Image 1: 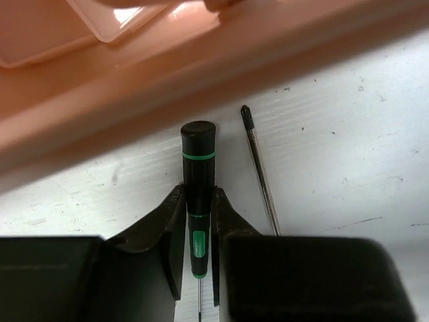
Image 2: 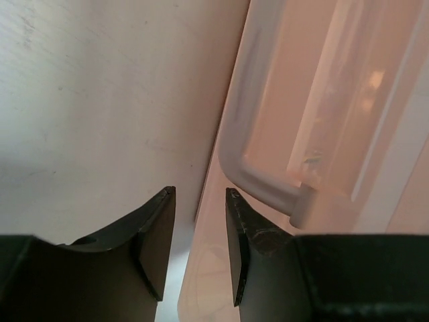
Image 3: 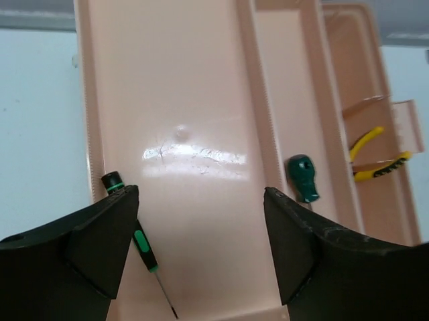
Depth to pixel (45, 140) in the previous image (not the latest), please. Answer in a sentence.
The camera is 15.8 cm from pixel (45, 140) in the previous image (not the latest).
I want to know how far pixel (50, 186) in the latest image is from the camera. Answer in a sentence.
I'd say 42.3 cm.
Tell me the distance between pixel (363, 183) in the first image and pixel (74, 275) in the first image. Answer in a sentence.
I get 15.7 cm.
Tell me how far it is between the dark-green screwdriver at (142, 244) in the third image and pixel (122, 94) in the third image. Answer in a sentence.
It comes to 14.7 cm.
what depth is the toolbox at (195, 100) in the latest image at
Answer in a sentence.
It's about 27.1 cm away.
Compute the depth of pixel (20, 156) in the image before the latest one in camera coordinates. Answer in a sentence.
It's 14.9 cm away.
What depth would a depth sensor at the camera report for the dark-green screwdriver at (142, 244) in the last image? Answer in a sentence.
It's 23.8 cm away.
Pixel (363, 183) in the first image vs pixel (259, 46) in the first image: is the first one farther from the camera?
Yes
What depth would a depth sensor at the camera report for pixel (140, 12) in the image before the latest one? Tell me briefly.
About 18.4 cm.
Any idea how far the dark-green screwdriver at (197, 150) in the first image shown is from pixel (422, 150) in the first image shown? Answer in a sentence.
It comes to 12.2 cm.
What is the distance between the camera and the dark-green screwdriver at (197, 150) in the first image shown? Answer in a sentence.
I'd estimate 12.7 cm.
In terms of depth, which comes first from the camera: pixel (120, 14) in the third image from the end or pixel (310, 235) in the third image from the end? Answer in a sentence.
Pixel (120, 14) in the third image from the end is nearer the lens.
